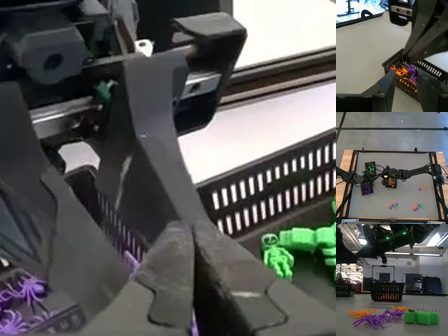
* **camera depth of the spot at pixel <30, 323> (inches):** 10.8
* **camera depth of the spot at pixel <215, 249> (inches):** 3.4
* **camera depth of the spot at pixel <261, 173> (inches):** 11.9
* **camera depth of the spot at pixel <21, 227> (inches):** 5.1
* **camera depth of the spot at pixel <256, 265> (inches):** 3.2
